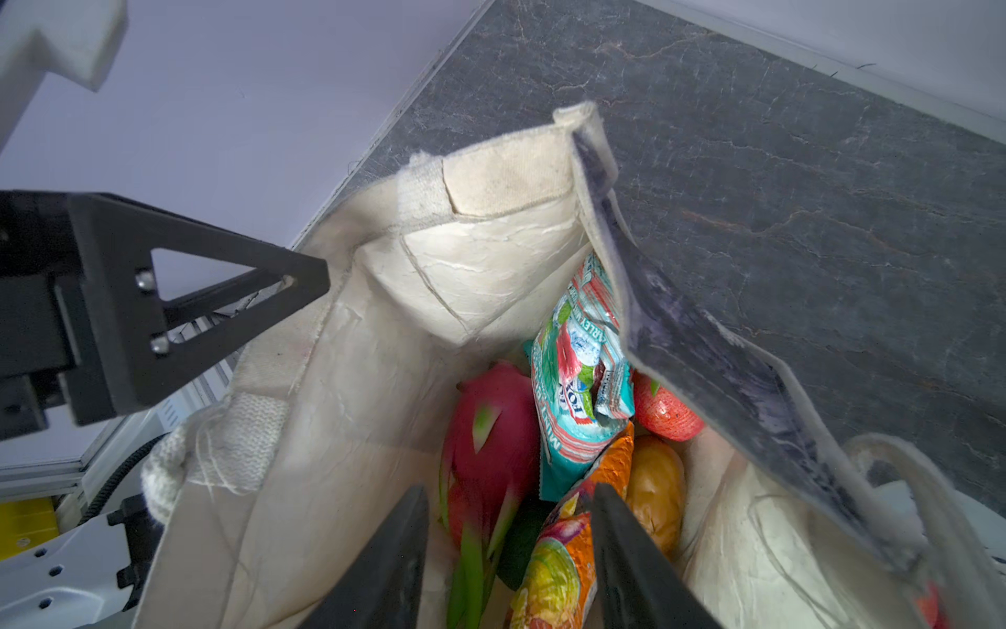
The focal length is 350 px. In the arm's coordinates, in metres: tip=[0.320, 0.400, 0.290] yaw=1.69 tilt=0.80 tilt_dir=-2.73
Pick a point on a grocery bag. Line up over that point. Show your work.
Grocery bag: at (456, 250)
Where the gripper would land: (570, 451)
Offset right in the picture ≈ -0.042 m
Offset up in the picture ≈ 0.100 m
Picture right, in the arm's axes = (cos(yaw), sin(yaw)) = (cos(1.69), sin(1.69)) = (-0.119, 0.993)
Picture up, in the arm's axes = (-sin(yaw), cos(yaw)) = (-0.993, -0.119)
Move = offset right * picture right + offset up * picture up = -0.042 * (-0.119, 0.993) + 0.100 * (-0.993, -0.119) = (-0.094, -0.054) m
Goal = tip + move = (0.320, 0.400) + (-0.094, -0.054) = (0.226, 0.346) m
Distance to move = sqrt((-0.094)^2 + (-0.054)^2) = 0.108 m
Lined up to begin with (within 0.02 m)? 0.108 >= 0.02, so no
